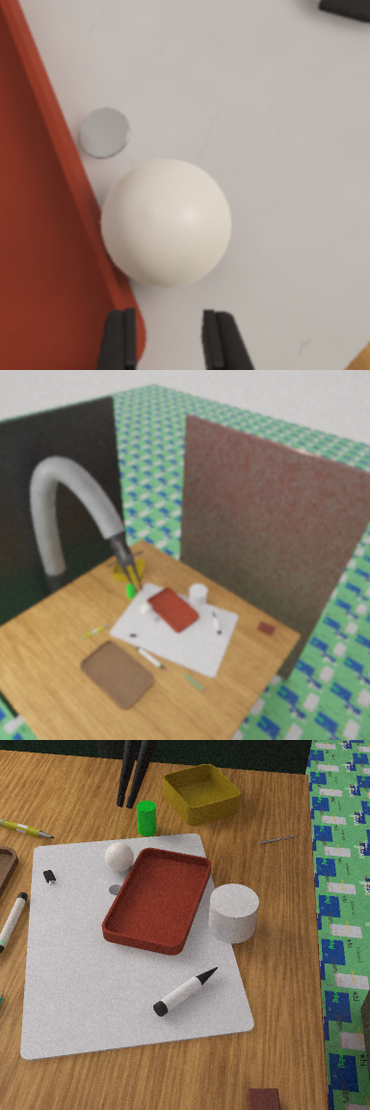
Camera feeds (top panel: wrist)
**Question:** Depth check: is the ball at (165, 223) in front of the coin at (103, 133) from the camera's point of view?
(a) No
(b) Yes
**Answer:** b

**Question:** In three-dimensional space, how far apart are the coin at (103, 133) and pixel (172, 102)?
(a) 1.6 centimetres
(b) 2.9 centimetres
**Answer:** b

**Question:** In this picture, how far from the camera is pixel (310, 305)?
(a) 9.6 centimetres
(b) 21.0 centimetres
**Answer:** b

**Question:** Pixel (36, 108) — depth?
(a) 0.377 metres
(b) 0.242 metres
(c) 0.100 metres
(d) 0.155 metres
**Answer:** b

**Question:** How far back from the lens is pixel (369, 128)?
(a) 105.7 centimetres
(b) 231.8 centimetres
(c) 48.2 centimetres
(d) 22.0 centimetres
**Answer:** d

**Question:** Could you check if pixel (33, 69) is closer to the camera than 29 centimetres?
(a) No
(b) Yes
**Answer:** b

